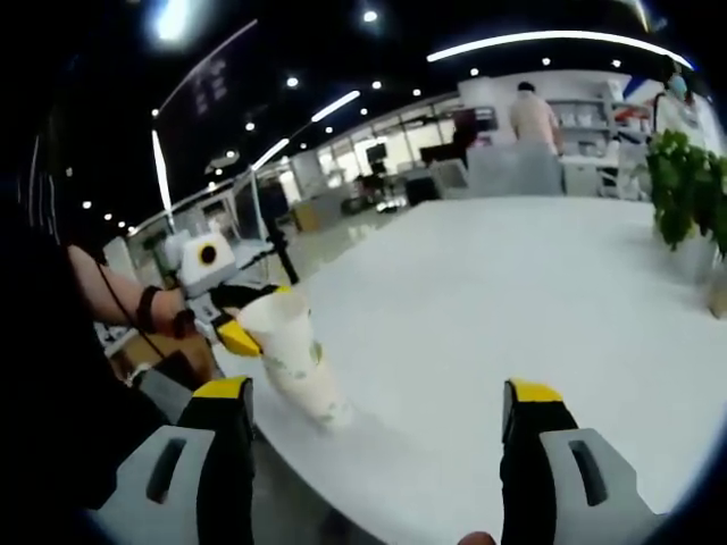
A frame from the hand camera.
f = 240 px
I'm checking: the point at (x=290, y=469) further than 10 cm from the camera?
Yes

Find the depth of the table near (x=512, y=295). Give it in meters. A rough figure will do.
0.38 m

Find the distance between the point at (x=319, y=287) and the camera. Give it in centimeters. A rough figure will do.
67 cm

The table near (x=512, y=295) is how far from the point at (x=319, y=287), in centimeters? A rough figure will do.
50 cm

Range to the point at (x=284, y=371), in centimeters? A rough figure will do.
20 cm

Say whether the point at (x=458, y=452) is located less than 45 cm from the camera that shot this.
Yes

